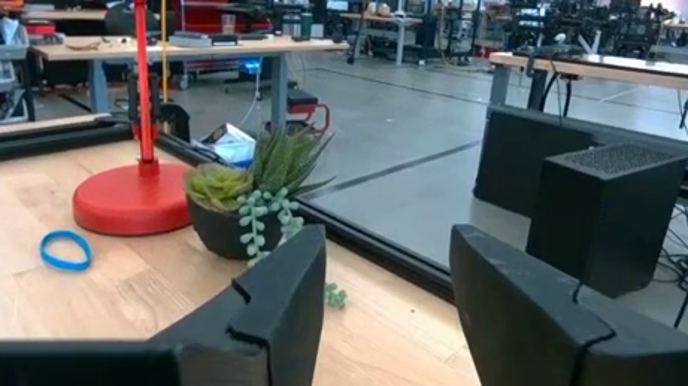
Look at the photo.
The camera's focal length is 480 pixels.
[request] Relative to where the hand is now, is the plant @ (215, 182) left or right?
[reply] Left.
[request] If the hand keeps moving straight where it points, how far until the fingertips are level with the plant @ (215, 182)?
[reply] 301 mm.
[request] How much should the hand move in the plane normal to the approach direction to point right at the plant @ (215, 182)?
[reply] 122 mm left; 115 mm down.
